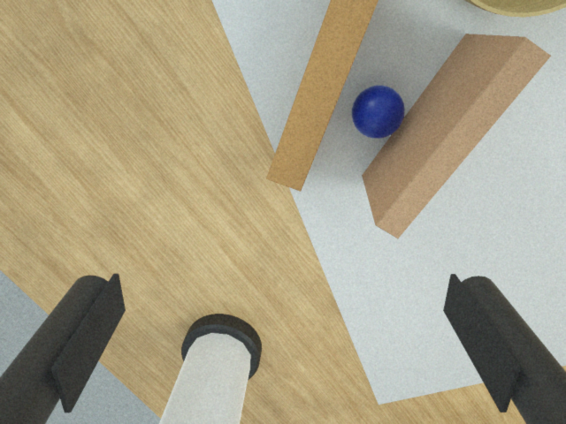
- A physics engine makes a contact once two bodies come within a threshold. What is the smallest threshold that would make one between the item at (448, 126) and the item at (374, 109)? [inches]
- 0.2 inches.
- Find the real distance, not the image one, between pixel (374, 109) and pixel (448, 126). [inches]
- 2.8 inches.
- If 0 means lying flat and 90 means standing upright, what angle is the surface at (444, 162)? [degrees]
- 0°.
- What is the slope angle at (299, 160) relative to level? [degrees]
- 0°.
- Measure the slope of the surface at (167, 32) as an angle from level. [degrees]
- 0°.
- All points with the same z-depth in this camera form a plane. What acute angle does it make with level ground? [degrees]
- 24°.
